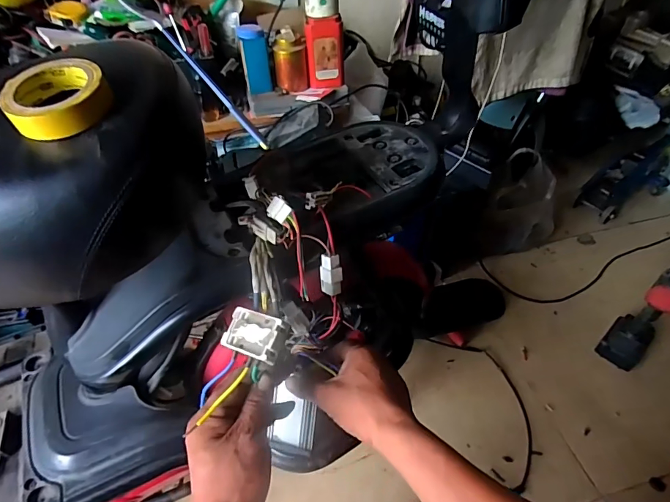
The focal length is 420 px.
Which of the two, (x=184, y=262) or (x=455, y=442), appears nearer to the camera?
(x=184, y=262)

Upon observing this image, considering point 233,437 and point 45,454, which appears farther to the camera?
point 45,454

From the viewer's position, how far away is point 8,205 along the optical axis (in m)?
0.25

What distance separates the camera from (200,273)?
40.8cm

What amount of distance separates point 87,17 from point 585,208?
138.4 centimetres

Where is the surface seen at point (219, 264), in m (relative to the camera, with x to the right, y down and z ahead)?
(-0.117, 0.014, 0.419)

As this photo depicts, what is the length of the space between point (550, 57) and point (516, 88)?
0.08 m

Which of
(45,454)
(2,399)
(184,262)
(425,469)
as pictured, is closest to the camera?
(425,469)

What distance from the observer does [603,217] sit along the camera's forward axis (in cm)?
123.6

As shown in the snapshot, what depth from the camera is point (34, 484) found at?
0.48 metres

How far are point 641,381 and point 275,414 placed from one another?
34.44 inches

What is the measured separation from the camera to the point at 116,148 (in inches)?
10.28

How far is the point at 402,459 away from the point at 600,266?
1.02 metres

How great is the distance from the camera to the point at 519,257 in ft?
3.86

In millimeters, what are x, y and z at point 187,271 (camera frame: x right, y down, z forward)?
(-143, 20, 404)

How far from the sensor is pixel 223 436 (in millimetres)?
350

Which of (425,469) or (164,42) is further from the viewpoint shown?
(164,42)

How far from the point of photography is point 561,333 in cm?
99.1

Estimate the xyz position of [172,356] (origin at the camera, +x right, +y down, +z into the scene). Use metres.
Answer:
(-0.209, 0.136, 0.534)

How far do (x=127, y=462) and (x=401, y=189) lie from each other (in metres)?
0.45

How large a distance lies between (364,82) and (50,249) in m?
0.99

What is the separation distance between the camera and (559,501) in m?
0.75

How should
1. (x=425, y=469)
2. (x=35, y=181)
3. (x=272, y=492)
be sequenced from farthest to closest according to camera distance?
(x=272, y=492) → (x=425, y=469) → (x=35, y=181)
